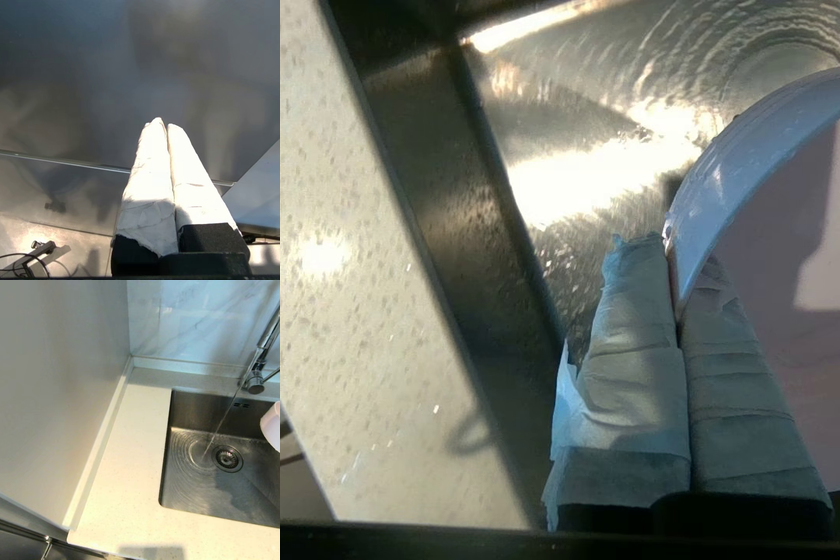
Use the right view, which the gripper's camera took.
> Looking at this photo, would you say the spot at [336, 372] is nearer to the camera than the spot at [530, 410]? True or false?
true
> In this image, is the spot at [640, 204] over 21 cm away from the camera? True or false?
true
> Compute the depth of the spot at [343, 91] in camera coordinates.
25.9 cm
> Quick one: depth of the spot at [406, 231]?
26.7 cm
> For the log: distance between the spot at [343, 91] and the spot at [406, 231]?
7.3 cm
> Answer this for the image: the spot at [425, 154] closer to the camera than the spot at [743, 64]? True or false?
true
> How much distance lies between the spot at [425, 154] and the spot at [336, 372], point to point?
13.7 cm
